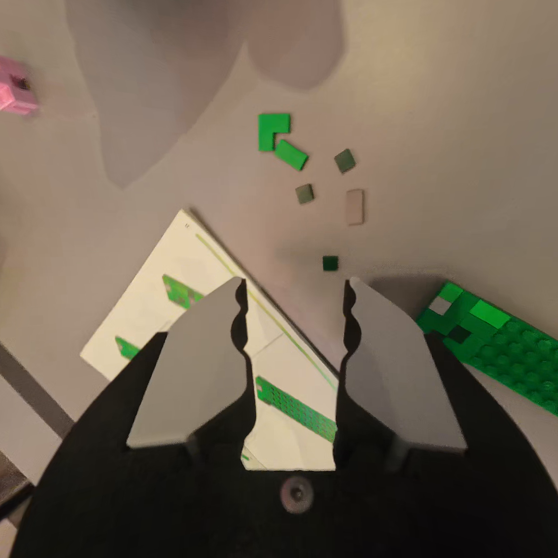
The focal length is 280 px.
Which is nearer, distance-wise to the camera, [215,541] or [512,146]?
[215,541]

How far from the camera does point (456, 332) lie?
5.30 inches

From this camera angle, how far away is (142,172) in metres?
0.182

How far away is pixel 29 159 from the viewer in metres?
0.211

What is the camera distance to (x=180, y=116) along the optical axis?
0.535 ft

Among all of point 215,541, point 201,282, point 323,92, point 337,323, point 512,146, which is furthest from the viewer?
point 201,282

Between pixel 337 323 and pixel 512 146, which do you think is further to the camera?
pixel 337 323

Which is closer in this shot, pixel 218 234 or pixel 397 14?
pixel 397 14

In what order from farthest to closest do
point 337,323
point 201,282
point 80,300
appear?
1. point 80,300
2. point 201,282
3. point 337,323

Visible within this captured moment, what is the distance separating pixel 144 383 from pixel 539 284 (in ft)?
0.540

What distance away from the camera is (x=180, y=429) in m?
0.062

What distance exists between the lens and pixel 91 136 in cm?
18.8

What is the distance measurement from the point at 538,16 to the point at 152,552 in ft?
0.617

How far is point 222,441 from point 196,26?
183 millimetres

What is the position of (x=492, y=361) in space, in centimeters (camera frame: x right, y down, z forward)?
(10.9, 4.2, 13.4)

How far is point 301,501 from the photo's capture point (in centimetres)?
4.8

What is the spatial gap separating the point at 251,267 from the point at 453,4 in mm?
142

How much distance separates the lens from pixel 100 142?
187mm

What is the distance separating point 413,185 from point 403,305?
6.0 cm

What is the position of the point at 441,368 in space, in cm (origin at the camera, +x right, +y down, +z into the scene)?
(4.7, 2.6, 7.6)

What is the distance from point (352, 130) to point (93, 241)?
0.190 meters

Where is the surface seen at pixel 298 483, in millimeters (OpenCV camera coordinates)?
(4, 38, 49)

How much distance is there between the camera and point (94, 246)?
8.42 inches
